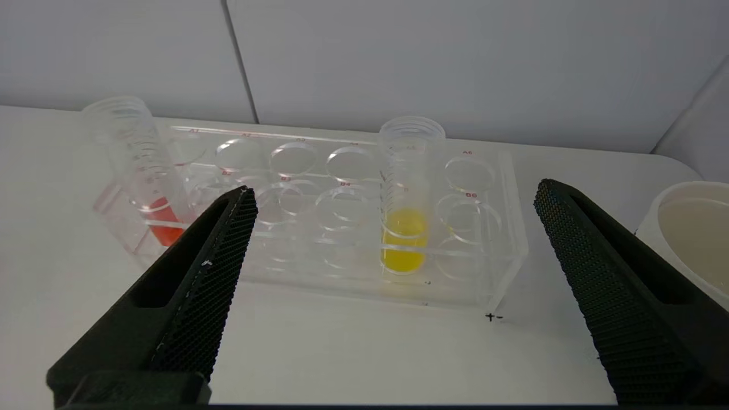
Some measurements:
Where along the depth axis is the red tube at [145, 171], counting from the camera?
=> 19.9 cm
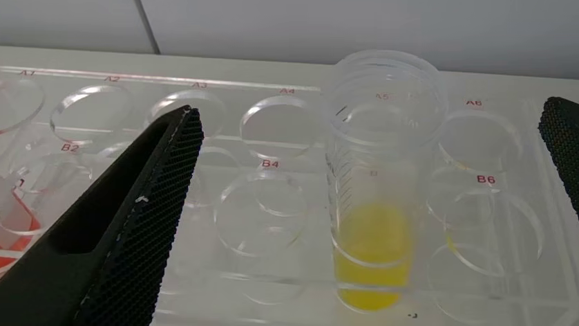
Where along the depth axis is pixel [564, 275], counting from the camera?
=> 19.5 cm
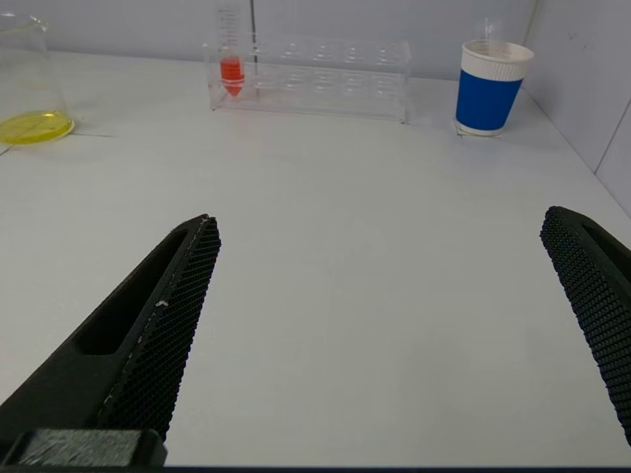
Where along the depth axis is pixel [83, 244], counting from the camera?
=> 32.9 cm
